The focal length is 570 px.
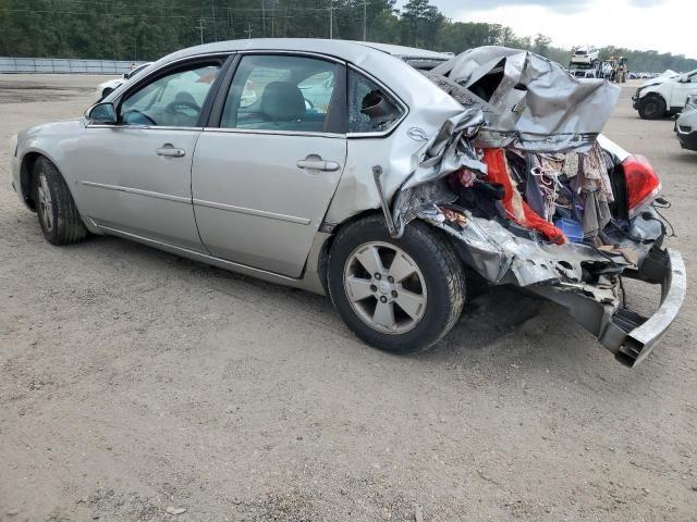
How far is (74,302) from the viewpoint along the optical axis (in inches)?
151

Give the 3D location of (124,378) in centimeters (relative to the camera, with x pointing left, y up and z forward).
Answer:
(117, -62, 298)

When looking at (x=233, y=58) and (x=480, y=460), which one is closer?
(x=480, y=460)

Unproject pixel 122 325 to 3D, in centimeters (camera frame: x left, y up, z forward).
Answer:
(141, -40, 355)

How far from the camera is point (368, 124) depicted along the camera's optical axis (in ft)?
10.3

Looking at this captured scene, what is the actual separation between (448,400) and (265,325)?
1291 millimetres

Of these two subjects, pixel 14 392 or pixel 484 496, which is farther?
pixel 14 392

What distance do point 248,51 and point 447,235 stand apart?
1804 millimetres

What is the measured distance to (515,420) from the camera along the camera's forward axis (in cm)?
272

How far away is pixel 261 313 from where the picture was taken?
375 cm

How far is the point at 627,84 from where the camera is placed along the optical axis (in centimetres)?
5944

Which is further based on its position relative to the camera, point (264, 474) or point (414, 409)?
point (414, 409)

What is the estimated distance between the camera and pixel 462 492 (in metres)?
2.28

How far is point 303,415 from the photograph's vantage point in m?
2.72

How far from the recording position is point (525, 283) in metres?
2.85

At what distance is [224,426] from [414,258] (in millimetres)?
1244

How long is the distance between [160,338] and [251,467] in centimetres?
130

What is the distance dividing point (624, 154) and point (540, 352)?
5.15 feet

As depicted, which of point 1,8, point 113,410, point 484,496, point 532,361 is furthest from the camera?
point 1,8

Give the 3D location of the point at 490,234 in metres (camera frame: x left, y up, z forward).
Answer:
(-0.75, 0.14, 3.01)

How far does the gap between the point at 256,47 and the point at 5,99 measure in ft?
70.6

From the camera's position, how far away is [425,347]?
10.1 feet

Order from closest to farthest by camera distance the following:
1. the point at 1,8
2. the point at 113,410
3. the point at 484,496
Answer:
the point at 484,496, the point at 113,410, the point at 1,8
